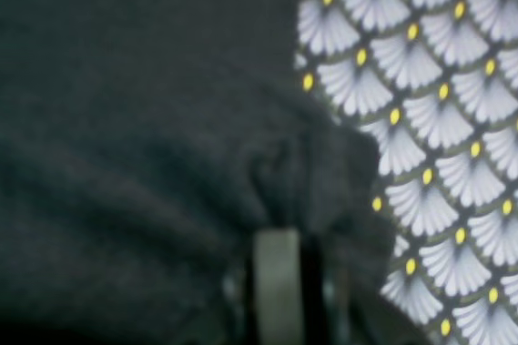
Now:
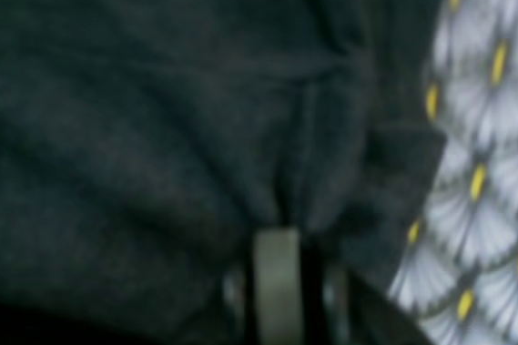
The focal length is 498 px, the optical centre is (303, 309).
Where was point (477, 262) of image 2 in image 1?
out of view
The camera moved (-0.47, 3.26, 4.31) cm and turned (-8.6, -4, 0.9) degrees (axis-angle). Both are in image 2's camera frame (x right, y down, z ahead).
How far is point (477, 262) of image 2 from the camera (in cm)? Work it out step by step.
In image 1: out of view, so can't triangulate
Depth ≈ 15.7 cm
